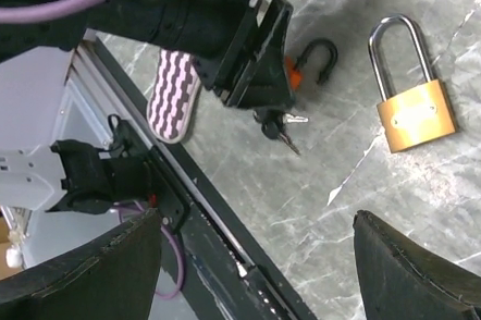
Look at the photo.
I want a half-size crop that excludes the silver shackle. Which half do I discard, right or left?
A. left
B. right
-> B. right
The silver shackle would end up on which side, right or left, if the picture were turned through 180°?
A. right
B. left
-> B. left
